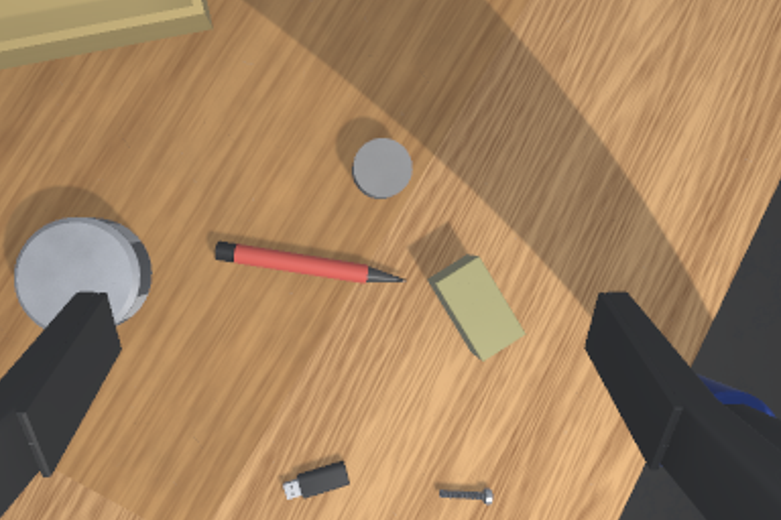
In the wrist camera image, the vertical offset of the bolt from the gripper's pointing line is 31.8 centimeters down.
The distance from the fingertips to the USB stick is 34.9 centimeters.
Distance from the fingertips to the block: 30.0 centimeters.
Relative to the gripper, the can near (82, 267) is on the left.
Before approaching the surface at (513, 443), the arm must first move 12.2 centimeters right and 29.2 centimeters down.
